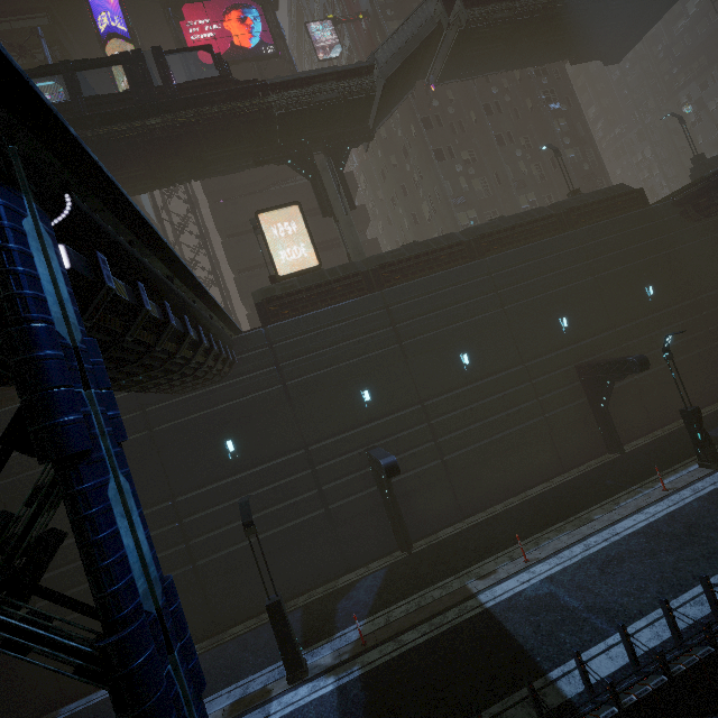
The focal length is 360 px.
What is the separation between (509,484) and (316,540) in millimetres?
9881

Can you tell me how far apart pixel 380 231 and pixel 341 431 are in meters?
31.3

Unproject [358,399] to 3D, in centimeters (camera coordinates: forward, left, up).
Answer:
(1734, 3, -198)

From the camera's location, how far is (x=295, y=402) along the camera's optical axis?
16859mm

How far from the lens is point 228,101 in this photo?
18.6 metres

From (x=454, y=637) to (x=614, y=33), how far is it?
1585 inches

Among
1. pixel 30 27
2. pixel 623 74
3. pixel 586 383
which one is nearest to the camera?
pixel 586 383

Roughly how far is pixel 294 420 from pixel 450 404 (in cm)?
766

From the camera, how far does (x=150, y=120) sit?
1780 centimetres

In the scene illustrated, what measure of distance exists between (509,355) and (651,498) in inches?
324

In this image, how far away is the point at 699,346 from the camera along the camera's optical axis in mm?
20641

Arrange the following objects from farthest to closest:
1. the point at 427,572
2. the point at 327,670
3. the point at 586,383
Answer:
the point at 586,383 > the point at 427,572 > the point at 327,670

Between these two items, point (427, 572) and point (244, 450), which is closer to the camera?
point (427, 572)

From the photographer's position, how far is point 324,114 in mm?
20812

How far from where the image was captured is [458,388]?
60.5 feet

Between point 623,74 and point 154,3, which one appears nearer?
point 154,3

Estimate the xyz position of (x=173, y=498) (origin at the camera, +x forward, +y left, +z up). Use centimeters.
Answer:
(1577, 816, -614)

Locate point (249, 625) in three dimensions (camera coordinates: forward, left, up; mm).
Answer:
(15016, 4575, -11144)

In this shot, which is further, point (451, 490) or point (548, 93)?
point (548, 93)

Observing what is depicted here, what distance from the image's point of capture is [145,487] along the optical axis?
15.5m

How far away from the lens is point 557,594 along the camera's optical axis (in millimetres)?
10891

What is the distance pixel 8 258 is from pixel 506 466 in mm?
19371

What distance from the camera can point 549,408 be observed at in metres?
18.7
